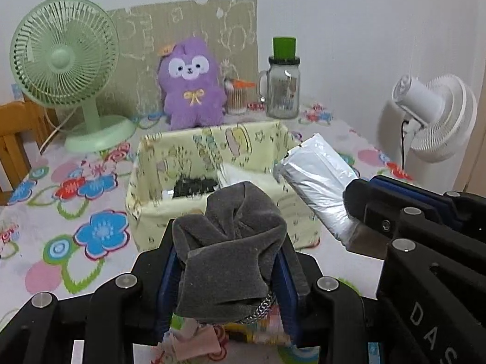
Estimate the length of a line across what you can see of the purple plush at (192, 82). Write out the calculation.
Actual size ≈ 13.0 cm
Edge pixels: (161, 88), (218, 78)
Apparent size = √((218 - 161)² + (88 - 78)²) = 58 px
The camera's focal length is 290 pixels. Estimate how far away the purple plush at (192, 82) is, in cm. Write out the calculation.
Distance from the camera = focal length · actual size / apparent size = 290 · 13.0 / 58 = 65.0 cm
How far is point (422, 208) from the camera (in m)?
0.09
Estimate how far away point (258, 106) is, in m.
0.72
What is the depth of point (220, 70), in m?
0.71
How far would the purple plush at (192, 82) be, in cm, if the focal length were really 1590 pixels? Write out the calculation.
Distance from the camera = focal length · actual size / apparent size = 1590 · 13.0 / 58 = 356.4 cm
